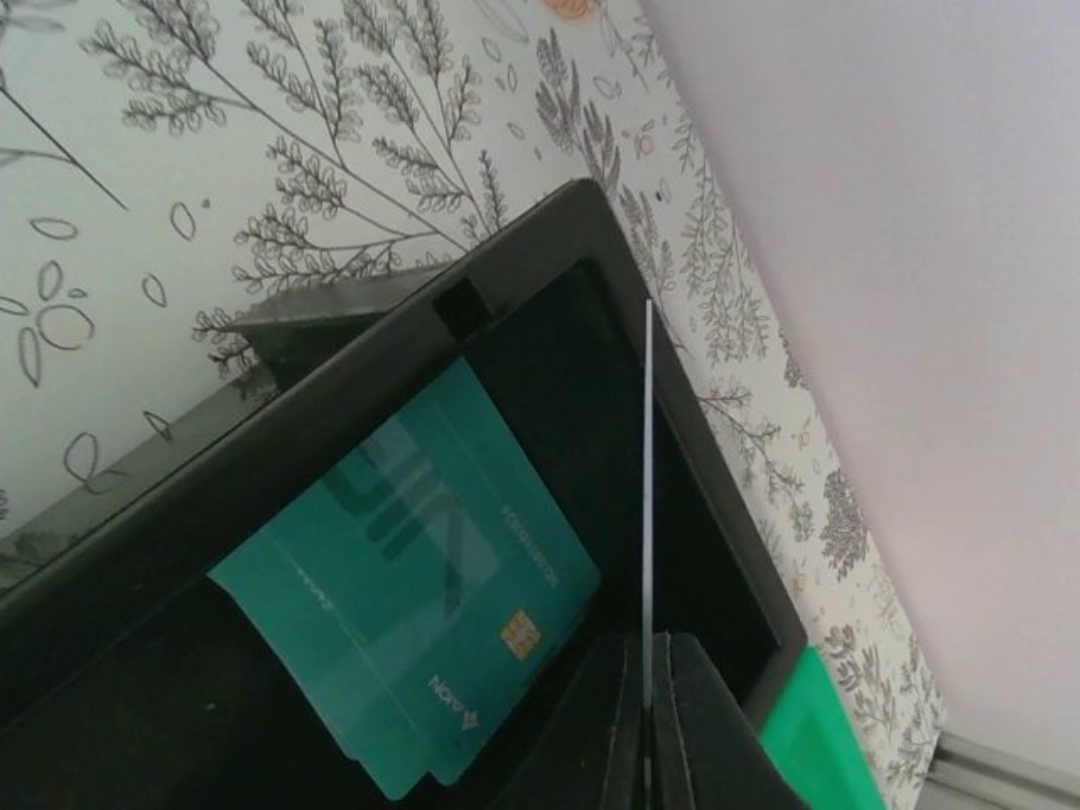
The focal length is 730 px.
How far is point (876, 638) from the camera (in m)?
0.381
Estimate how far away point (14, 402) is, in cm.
12.6
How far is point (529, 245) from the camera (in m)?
0.108
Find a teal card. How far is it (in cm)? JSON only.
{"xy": [410, 608], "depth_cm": 15.5}
